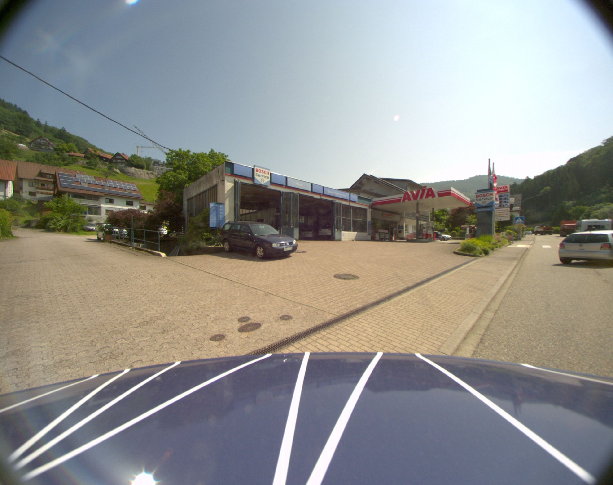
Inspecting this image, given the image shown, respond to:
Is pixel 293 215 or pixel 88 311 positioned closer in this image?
pixel 88 311

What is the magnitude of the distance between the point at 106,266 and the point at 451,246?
18065 mm

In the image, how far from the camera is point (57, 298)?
4.64 meters

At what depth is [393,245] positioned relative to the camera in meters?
15.5

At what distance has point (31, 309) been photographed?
404 centimetres

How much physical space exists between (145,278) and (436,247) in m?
15.4

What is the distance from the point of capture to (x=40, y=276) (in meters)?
6.04

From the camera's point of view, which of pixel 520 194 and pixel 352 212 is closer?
pixel 352 212

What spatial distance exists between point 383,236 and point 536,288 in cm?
2162

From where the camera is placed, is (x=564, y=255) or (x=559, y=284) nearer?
(x=559, y=284)

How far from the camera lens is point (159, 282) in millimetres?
5979

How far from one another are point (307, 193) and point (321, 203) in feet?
20.6

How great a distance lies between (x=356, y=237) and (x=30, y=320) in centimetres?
2169

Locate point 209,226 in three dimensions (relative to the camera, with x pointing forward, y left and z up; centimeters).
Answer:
(1263, 574, 110)

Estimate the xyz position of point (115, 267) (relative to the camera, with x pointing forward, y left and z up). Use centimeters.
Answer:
(748, 669, -78)

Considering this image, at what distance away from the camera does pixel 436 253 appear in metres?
12.5

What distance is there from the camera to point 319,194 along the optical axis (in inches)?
740

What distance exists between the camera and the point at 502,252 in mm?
14157

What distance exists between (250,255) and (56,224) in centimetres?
3870

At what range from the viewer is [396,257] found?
35.8 feet

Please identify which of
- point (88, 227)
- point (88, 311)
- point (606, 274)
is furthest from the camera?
point (88, 227)

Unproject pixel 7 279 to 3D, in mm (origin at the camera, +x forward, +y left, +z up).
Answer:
(5657, 7886, -912)

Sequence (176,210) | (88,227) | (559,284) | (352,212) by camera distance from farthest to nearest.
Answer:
(88,227) → (352,212) → (176,210) → (559,284)
